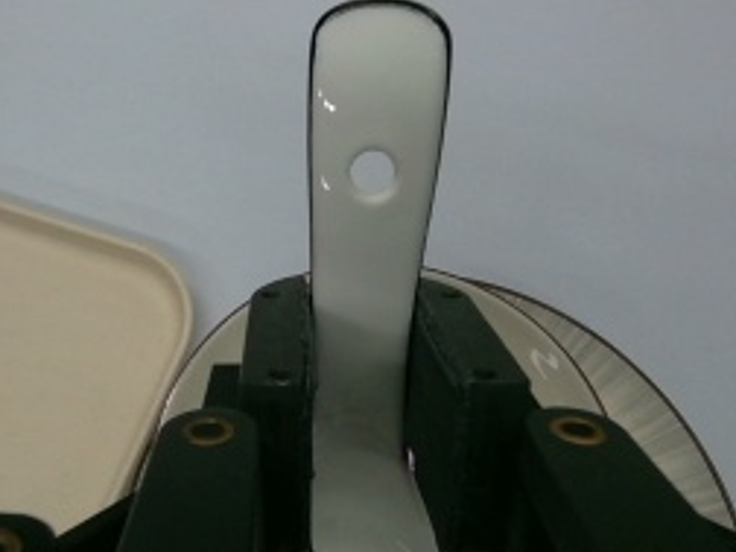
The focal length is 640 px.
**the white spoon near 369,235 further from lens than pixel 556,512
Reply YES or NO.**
YES

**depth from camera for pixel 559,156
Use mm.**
278 millimeters

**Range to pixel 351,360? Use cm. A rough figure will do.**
10 centimeters

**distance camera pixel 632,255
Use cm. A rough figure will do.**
26 centimeters

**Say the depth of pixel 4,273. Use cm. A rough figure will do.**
24 centimeters

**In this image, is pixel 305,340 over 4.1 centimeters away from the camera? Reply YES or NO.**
YES

